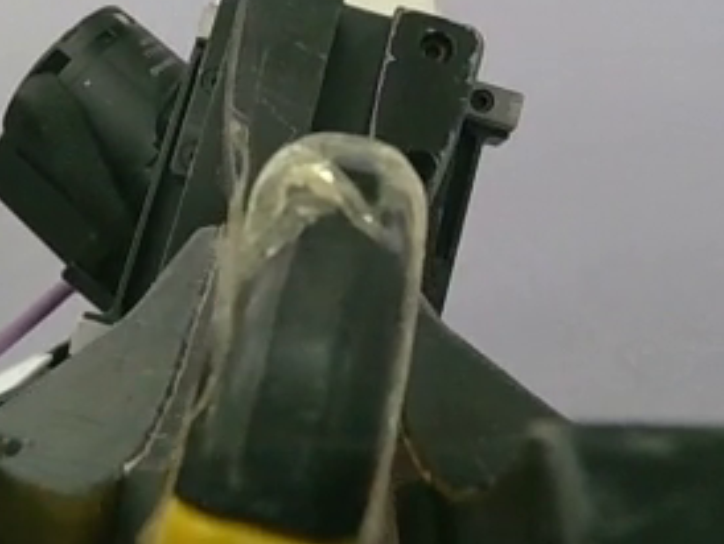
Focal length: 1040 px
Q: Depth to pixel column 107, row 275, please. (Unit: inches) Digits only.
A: 12.4
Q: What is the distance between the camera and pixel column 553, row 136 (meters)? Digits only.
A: 0.704
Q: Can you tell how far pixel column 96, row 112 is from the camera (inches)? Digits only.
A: 11.9
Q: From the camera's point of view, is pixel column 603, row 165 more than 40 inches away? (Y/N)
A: N
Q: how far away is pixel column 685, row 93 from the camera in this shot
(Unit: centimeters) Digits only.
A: 70.9
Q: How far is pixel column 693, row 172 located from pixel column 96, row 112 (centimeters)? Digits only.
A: 52.4
